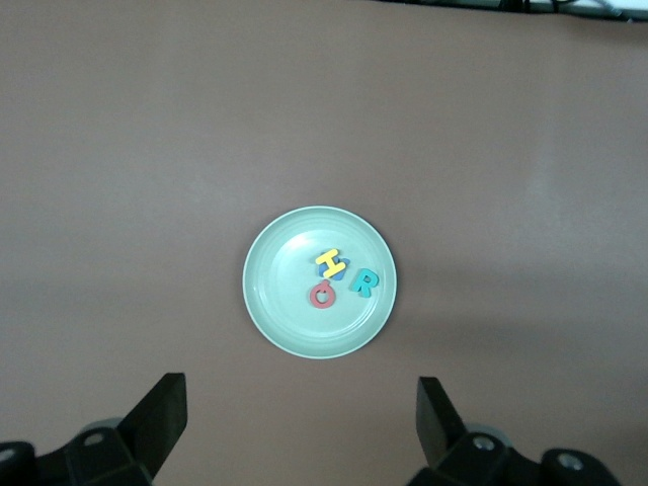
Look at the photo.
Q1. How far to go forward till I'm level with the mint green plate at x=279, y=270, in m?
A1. Roughly 0.366 metres.

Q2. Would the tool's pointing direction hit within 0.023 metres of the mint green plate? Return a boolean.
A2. False

